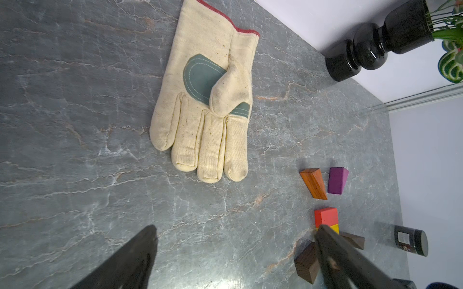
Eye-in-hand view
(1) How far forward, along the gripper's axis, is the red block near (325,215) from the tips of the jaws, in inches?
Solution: 6.6 in
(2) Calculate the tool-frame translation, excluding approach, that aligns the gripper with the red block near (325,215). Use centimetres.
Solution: Right: 18.5 cm and down: 18.2 cm
